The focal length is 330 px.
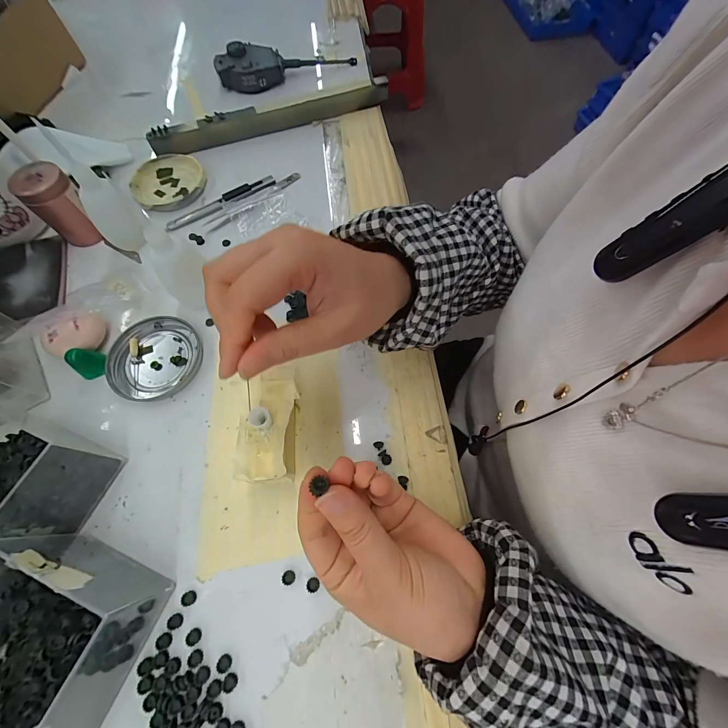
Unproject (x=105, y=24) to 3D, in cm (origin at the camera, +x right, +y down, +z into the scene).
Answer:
(-42.6, -56.0, 53.6)

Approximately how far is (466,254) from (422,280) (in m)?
0.07

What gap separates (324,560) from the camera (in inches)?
7.00

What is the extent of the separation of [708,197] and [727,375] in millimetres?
74

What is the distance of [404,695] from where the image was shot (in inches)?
8.10

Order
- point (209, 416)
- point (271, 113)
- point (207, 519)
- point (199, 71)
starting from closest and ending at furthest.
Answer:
point (207, 519), point (209, 416), point (271, 113), point (199, 71)

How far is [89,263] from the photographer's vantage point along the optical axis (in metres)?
0.34

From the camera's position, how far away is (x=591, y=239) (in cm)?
19.8

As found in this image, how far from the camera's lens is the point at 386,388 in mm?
283

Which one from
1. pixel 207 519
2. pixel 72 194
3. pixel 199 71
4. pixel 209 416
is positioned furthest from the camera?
pixel 199 71

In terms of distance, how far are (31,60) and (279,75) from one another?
0.31 metres

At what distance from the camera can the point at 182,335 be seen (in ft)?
0.99

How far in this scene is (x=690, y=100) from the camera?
0.16 meters

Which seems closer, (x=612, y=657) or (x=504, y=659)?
(x=504, y=659)

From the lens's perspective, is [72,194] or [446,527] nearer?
[446,527]

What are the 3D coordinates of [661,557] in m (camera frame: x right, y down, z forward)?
(0.135, 0.087, 0.147)

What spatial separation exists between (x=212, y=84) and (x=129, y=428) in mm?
475

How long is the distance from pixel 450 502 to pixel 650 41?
2493 mm

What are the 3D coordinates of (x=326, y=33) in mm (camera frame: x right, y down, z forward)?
(-59, -516, 508)

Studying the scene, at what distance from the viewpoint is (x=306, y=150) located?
1.445ft

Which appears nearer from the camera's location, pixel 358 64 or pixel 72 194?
pixel 72 194

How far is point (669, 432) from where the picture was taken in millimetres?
153

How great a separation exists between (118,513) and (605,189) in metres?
0.40
